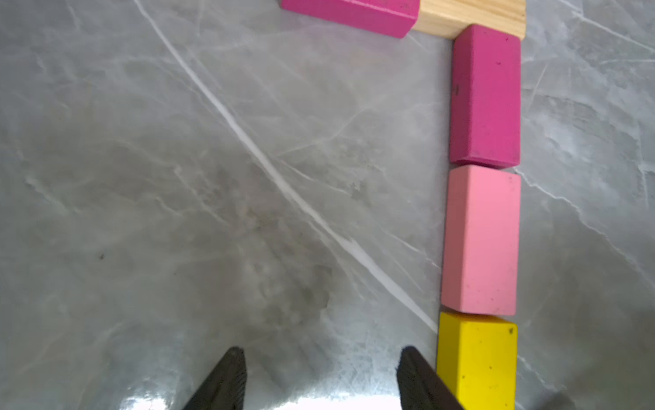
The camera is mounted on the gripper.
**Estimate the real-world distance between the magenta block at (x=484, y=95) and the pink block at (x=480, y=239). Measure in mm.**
62mm.

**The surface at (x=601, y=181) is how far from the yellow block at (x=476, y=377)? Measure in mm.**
133mm.

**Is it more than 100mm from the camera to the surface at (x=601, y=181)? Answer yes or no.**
Yes.

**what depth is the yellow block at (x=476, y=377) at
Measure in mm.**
128mm.

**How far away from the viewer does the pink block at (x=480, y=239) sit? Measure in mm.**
132mm.

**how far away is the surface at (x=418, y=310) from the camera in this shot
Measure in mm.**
138mm.

